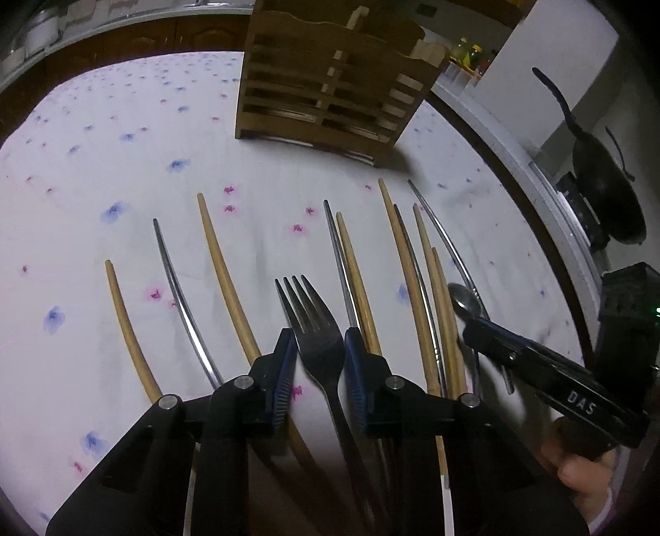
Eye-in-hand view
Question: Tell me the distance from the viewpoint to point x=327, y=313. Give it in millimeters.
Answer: 137 millimeters

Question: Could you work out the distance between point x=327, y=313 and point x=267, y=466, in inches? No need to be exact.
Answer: 3 inches

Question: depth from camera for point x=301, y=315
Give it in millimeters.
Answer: 132 millimeters

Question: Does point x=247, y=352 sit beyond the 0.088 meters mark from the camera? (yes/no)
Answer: yes

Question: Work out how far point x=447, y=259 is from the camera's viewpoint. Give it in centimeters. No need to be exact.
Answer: 19 centimeters

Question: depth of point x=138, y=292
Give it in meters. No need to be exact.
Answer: 0.11 meters

